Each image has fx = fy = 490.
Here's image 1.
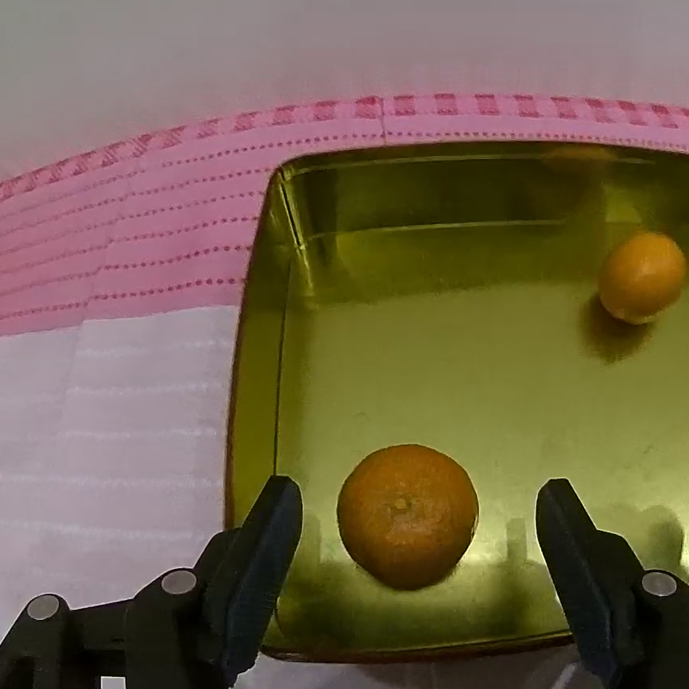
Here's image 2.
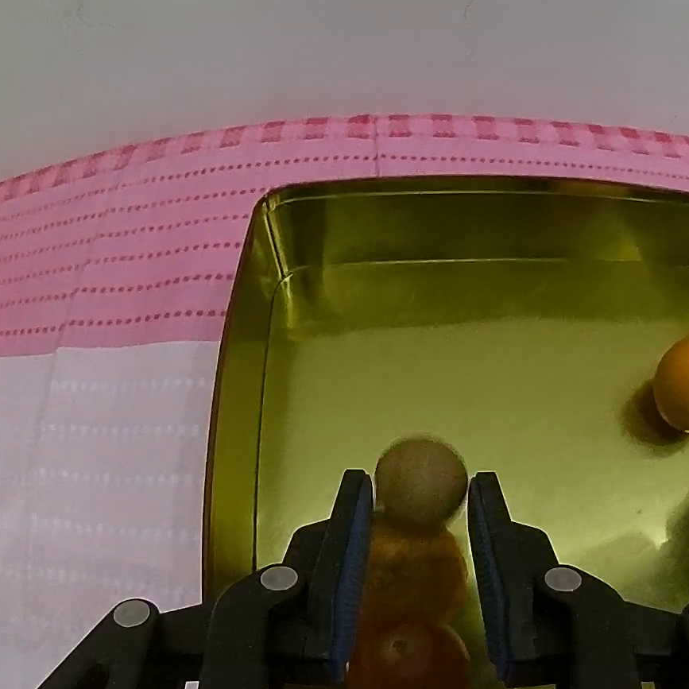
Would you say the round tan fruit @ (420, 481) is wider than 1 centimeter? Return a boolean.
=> True
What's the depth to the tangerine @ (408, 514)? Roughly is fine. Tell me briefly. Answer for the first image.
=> 13 centimeters, roughly.
